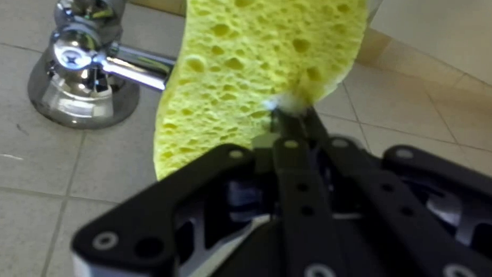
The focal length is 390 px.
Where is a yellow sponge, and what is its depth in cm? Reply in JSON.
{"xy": [270, 16], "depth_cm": 13.5}
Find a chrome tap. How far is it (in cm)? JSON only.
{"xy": [81, 58], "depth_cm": 16.1}
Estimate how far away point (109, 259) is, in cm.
8.0
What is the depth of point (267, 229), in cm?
9.1
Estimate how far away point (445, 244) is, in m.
0.08
